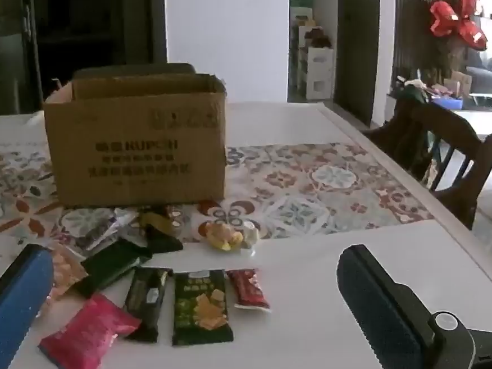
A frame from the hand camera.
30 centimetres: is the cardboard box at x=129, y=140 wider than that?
no
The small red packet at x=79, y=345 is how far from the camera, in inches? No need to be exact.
9 inches
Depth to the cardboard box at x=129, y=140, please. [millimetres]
419 millimetres
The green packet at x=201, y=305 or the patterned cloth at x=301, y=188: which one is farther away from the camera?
the patterned cloth
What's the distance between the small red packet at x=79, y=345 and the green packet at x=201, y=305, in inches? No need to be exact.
4 inches
